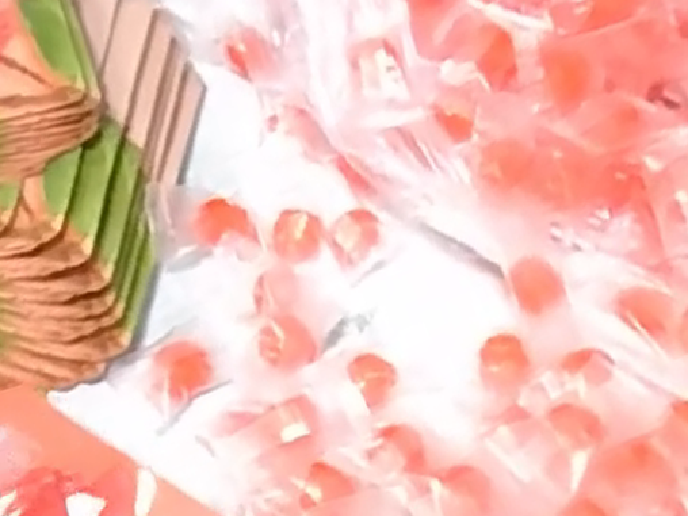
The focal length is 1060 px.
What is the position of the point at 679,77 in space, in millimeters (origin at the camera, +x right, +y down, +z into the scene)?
(133, -72, 441)

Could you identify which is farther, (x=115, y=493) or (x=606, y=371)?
(x=606, y=371)

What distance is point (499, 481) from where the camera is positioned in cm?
36.5

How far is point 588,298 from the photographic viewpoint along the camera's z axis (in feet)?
1.409

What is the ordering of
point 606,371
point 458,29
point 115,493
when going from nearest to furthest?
point 115,493 < point 606,371 < point 458,29

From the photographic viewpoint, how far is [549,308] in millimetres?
402

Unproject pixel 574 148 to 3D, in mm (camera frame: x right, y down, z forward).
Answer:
(86, -41, 411)

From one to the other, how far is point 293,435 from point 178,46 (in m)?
0.196

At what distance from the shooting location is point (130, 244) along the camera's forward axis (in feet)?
1.285

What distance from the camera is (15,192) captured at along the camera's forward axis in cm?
38.3

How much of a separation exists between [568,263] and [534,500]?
0.109 m

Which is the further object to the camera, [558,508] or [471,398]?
[471,398]

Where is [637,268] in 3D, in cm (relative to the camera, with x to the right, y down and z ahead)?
(11.2, 0.4, 42.2)

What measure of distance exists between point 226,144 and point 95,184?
0.274 feet

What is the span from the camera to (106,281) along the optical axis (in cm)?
37.9

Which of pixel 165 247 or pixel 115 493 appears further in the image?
pixel 165 247

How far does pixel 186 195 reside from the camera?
0.427 meters

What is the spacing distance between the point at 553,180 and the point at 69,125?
18.5 centimetres

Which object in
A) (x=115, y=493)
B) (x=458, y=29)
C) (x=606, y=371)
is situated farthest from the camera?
(x=458, y=29)

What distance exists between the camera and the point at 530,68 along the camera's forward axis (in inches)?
16.35

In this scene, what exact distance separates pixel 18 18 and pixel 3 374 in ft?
0.470

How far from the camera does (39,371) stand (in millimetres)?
381

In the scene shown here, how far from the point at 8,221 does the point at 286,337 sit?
4.30 inches
